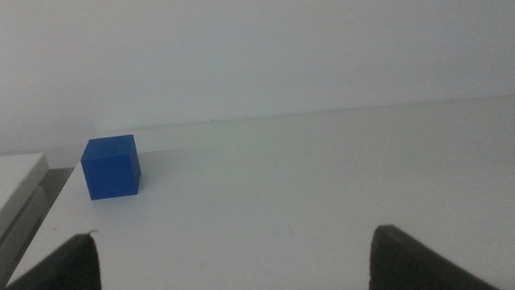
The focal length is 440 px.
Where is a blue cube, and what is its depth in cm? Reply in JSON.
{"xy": [109, 161], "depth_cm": 46.3}
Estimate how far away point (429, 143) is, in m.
0.527
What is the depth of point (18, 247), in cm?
48.3
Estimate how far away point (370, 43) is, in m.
0.591
